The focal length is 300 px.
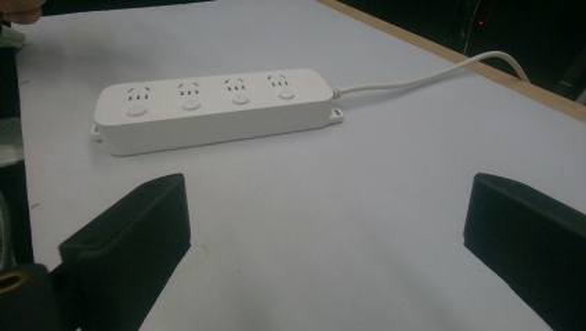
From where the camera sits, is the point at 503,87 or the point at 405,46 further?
the point at 405,46

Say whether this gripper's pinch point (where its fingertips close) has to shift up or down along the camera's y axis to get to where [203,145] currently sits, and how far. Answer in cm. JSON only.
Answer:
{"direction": "up", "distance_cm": 2.4}

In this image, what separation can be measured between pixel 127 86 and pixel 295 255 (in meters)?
0.212

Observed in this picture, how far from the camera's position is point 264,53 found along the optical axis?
41.7 cm

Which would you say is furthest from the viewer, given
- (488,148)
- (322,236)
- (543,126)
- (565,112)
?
(565,112)

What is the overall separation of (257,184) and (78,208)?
125mm

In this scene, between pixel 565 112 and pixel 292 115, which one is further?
pixel 565 112

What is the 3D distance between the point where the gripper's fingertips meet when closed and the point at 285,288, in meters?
0.092

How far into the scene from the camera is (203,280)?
17.5 cm

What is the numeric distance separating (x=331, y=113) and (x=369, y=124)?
45 millimetres

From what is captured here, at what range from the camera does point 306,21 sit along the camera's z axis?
1.724 ft

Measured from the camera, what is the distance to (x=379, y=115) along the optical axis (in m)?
0.319

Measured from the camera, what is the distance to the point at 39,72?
0.337 meters

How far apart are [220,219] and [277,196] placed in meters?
0.045

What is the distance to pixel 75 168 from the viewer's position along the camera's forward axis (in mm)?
233

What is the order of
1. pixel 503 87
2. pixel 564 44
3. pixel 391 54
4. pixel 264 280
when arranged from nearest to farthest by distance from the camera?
1. pixel 264 280
2. pixel 503 87
3. pixel 391 54
4. pixel 564 44

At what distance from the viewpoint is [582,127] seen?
32.7 cm

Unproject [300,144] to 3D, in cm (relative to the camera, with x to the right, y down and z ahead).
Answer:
(0.7, -1.9, 27.5)

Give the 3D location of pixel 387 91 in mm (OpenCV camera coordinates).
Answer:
(113, -88, 358)

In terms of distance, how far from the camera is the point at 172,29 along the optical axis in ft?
1.498

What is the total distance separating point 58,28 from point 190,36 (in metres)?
0.184

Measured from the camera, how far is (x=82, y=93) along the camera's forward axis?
312 millimetres

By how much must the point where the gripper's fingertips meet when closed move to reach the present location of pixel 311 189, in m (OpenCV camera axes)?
(0.006, 0.013, 0.123)

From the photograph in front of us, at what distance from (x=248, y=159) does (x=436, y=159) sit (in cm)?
16.9

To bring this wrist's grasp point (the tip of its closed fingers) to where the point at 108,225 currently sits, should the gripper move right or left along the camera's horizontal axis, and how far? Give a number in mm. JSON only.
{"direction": "left", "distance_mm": 48}

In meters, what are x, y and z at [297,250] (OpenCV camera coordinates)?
(0.003, 0.055, 0.195)

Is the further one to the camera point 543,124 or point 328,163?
point 543,124
